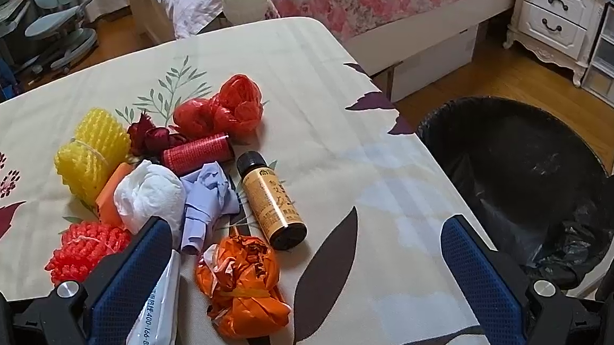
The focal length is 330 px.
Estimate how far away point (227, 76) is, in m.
0.336
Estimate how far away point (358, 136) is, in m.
0.262
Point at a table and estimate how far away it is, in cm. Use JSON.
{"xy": [360, 158], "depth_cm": 24.5}
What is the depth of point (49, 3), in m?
1.751
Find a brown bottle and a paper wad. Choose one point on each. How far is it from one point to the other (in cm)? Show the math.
Brown bottle: pixel (272, 200), depth ~ 18.9 cm
Paper wad: pixel (150, 192), depth ~ 17.6 cm
Difference in the image plane ~ 7.3 cm
Depth difference = 18.9 - 17.6 = 1.3 cm
Total distance = sqrt(difference in the image plane**2 + depth difference**2) = sqrt(7.3**2 + 1.3**2) = 7.4 cm
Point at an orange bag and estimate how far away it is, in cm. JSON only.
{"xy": [243, 280], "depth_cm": 13.9}
